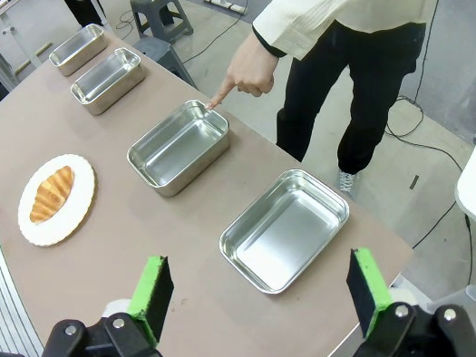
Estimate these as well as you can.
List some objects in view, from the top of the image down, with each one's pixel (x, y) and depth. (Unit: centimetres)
rectangular metal tray: [89, 41]; 94.0 cm
gray plastic stool: [160, 52]; 158.3 cm
rectangular metal tray: [111, 78]; 81.2 cm
rectangular metal tray: [178, 149]; 65.3 cm
croissant: [53, 193]; 61.2 cm
white plate: [56, 229]; 59.1 cm
rectangular metal tray: [282, 232]; 53.0 cm

